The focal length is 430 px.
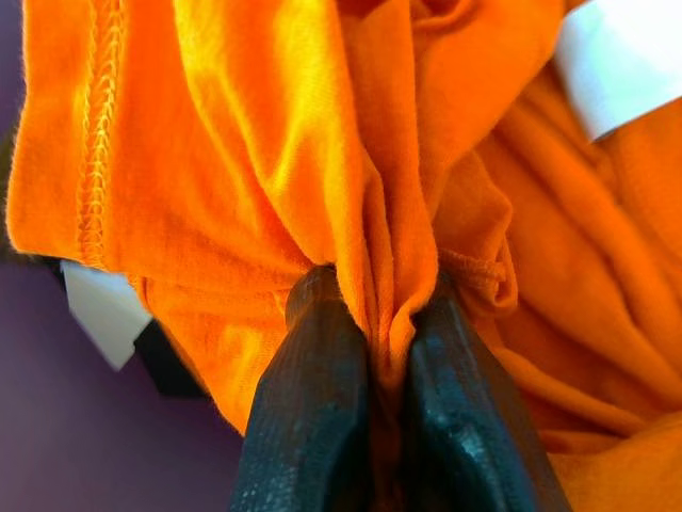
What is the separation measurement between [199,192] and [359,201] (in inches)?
1.61

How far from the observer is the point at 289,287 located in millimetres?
96

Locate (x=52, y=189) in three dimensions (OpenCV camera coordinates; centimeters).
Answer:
(-6.1, -1.2, 9.2)

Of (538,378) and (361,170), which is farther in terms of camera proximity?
(538,378)

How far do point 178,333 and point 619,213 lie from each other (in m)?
0.108

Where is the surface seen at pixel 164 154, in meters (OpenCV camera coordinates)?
(-0.037, -0.020, 0.091)

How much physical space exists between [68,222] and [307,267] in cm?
5.3

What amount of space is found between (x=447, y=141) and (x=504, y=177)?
28 millimetres

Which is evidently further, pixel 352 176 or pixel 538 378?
pixel 538 378

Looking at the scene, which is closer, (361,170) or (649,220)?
(361,170)

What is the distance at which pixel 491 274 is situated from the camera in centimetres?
8.7

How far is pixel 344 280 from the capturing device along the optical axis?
6.6 centimetres

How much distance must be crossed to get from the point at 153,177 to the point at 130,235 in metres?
0.013

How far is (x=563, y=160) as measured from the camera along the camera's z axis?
98 millimetres

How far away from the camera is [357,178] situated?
0.219 feet

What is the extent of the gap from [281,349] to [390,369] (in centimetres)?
1.6

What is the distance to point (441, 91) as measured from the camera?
0.269 ft

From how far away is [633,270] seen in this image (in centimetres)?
9.5

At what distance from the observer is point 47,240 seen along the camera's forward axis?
9.3 cm

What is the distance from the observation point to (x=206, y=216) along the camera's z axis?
91 mm

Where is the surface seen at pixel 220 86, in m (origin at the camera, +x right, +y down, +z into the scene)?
(-0.022, -0.029, 0.077)
